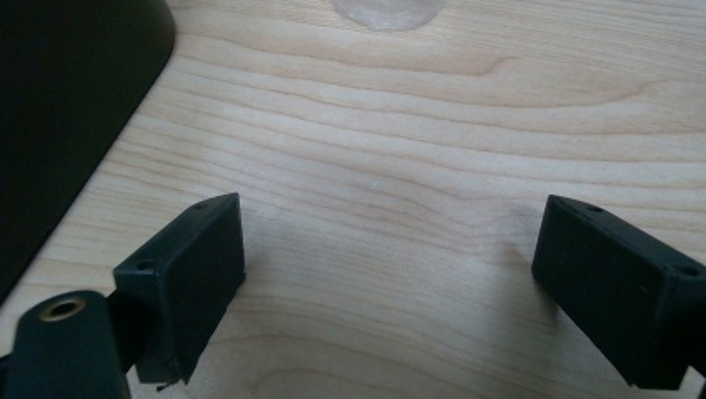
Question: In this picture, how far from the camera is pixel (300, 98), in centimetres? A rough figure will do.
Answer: Seen from the camera, pixel (300, 98) lies at a depth of 13 cm.

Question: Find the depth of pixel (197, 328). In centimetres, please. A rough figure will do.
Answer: From the lens, pixel (197, 328) is about 7 cm away.

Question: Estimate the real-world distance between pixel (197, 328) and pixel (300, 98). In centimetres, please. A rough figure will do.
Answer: As the crow flies, pixel (197, 328) to pixel (300, 98) is 9 cm.

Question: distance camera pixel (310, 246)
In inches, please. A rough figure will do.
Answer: Seen from the camera, pixel (310, 246) lies at a depth of 4 in.

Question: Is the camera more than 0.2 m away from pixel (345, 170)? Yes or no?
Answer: No

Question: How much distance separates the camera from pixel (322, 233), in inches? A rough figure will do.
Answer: The depth of pixel (322, 233) is 4 in.

